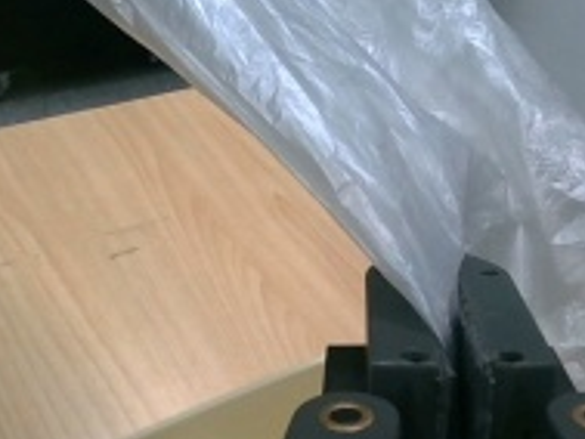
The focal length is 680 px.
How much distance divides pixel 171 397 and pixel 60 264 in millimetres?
123

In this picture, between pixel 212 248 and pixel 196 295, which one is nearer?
pixel 196 295

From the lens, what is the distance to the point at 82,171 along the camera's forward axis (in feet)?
1.64

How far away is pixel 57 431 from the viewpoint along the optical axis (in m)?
0.34

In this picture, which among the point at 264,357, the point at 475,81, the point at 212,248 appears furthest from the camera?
the point at 212,248

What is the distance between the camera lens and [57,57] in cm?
149.2

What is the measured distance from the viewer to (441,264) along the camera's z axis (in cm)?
10.4

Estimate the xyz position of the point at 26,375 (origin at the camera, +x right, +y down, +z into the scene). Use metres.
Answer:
(-0.137, 0.082, 0.364)

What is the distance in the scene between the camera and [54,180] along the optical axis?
48.9 centimetres

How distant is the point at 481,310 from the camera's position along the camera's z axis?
3.48 inches

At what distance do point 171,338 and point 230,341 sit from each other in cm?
3.3

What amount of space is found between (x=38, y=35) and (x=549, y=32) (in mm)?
1140

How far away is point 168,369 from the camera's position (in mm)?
372

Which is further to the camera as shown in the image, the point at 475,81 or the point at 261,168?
the point at 261,168

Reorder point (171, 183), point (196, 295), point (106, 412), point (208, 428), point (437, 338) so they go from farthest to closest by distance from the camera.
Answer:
point (171, 183) → point (196, 295) → point (106, 412) → point (208, 428) → point (437, 338)

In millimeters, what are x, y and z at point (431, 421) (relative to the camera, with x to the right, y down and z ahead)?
(16, 24, 76)

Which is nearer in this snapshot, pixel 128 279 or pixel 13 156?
pixel 128 279

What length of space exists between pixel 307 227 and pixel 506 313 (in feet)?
1.27

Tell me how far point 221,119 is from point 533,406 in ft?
1.68

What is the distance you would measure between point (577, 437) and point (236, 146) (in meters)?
0.49

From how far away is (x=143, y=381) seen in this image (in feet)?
1.20

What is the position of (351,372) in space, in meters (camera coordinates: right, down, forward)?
(0.008, 0.020, 0.085)

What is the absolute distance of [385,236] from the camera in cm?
9.9
